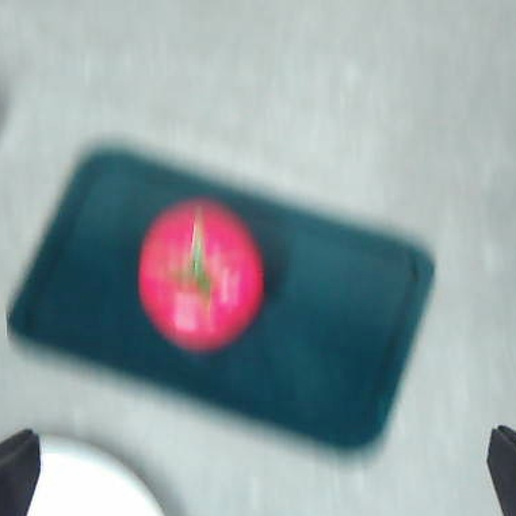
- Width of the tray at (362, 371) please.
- ~15.0 cm
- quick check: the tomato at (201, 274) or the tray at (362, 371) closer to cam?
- The tomato
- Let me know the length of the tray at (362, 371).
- ~26.3 cm
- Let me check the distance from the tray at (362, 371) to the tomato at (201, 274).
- ~13.4 cm
